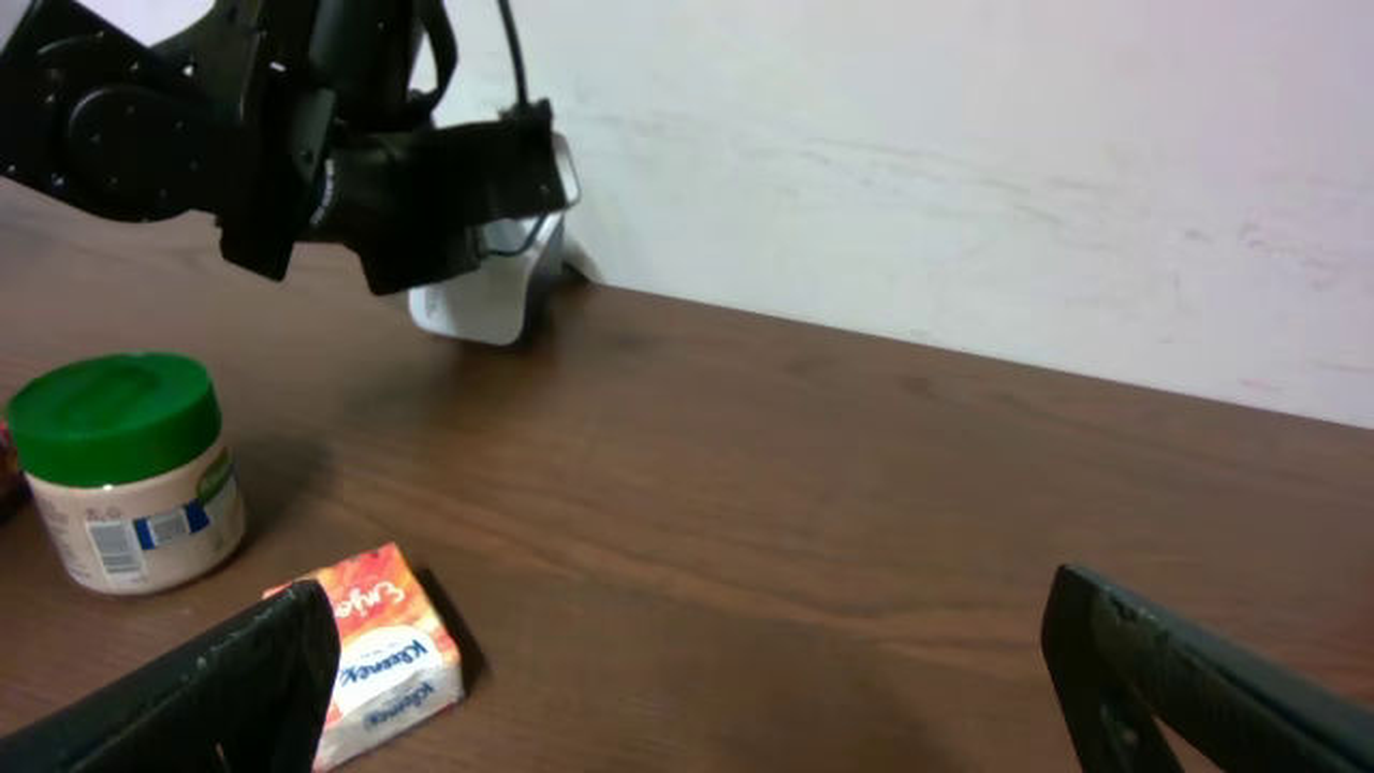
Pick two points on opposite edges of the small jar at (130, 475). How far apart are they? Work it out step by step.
Actual span ~ 9.8 cm
Edge pixels: (97, 359), (163, 588)
Span in the image = sqrt((163 - 97)**2 + (588 - 359)**2) = 238 px
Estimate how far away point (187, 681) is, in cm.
6.7
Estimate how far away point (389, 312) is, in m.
0.54
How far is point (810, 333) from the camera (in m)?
0.59
